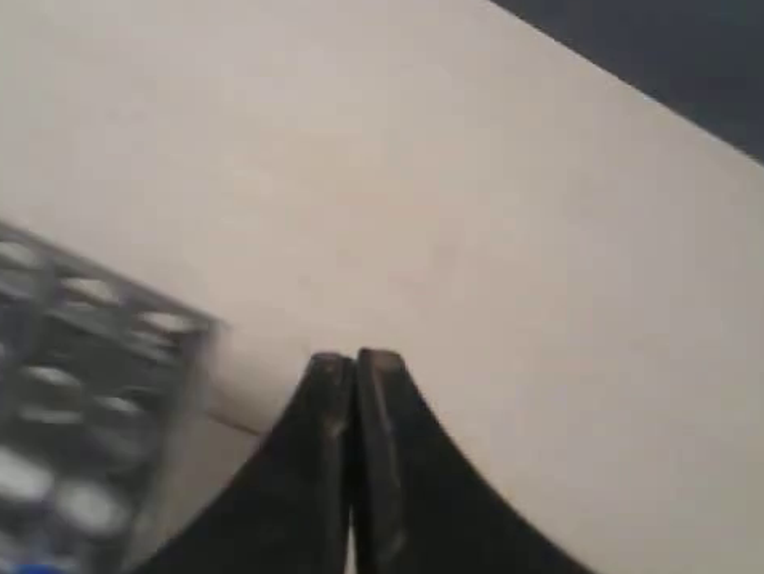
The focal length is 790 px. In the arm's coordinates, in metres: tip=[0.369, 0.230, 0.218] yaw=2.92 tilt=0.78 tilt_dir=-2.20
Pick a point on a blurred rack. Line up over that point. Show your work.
Blurred rack: at (124, 345)
Where the gripper would land: (170, 444)
Offset right in the image ≈ -0.017 m
Offset up in the image ≈ 0.031 m
Image right, in the arm's axes = (cos(yaw), sin(yaw)) = (cos(2.92), sin(2.92)) = (-0.976, 0.220)
Image up, in the arm's axes = (-sin(yaw), cos(yaw)) = (-0.220, -0.976)
Move = offset right · image right + offset up · image up = -0.017 · (-0.976, 0.220) + 0.031 · (-0.220, -0.976) = (0.010, -0.034) m
Target = tip + move = (0.369, 0.230) + (0.010, -0.034) = (0.379, 0.196) m
Length of the move = √(0.010² + (-0.034)²) = 0.035 m
Already lined up (within 0.02 m)? 0.035 ≥ 0.02, so no
